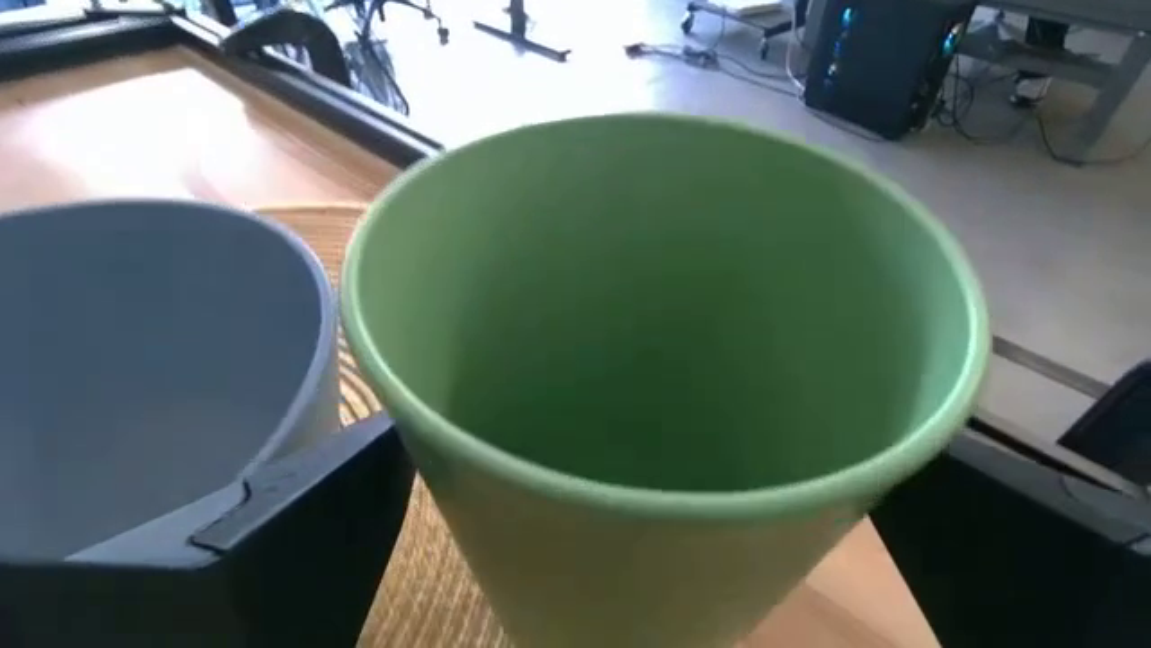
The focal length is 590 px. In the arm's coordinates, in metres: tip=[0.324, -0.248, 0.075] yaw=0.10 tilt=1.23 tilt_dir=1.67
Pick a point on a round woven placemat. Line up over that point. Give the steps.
Round woven placemat: pixel (428, 612)
Where the gripper would land: (625, 620)
Gap right in the image ≈ -0.055 m
Gap up in the image ≈ 0.001 m
Image right, in the arm's axes = (cos(yaw), sin(yaw)) = (cos(0.10), sin(0.10)) = (0.995, 0.100)
Image up, in the arm's axes = (-sin(yaw), cos(yaw)) = (-0.100, 0.995)
Move = gap right × image right + gap up × image up = -0.055 × (0.995, 0.100) + 0.001 × (-0.100, 0.995) = (-0.055, -0.005) m
Goal = tip + move = (0.324, -0.248) + (-0.055, -0.005) = (0.269, -0.253) m
Length of the move = √((-0.055)² + (-0.005)²) = 0.055 m
Already lined up (within 0.02 m)? 0.055 ≥ 0.02, so no
